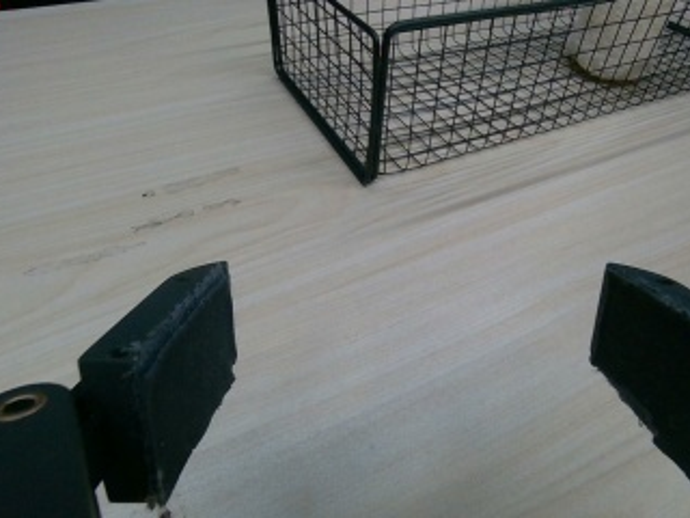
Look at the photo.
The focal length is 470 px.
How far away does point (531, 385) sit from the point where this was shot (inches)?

Approximately 7 inches

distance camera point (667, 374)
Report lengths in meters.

Approximately 0.07 meters

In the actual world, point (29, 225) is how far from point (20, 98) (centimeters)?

Approximately 14 centimeters

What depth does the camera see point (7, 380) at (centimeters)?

Approximately 18 centimeters

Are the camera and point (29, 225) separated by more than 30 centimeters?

No

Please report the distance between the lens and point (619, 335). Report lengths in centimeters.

Approximately 9 centimeters

